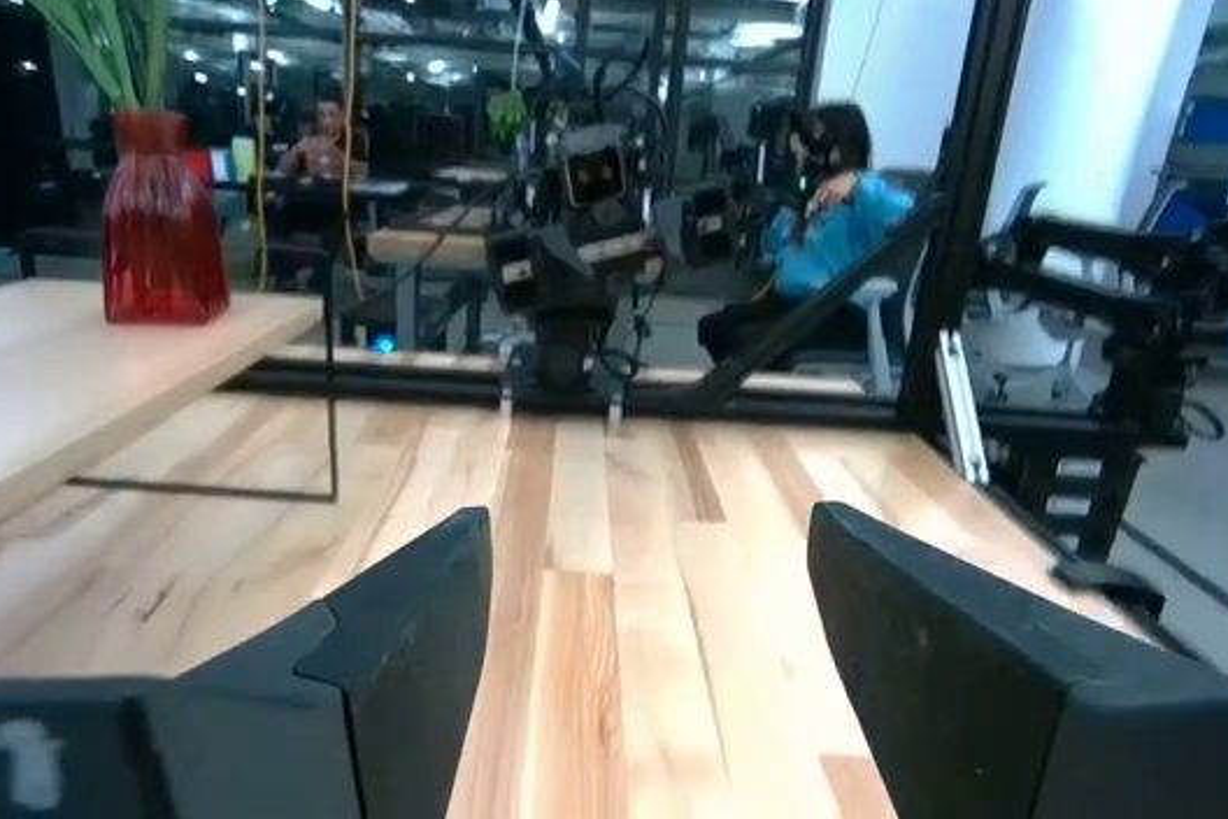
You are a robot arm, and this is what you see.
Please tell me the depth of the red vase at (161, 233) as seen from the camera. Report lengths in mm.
Maybe 401 millimeters.
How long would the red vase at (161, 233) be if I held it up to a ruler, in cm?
I'd put the red vase at (161, 233) at 11.0 centimeters.
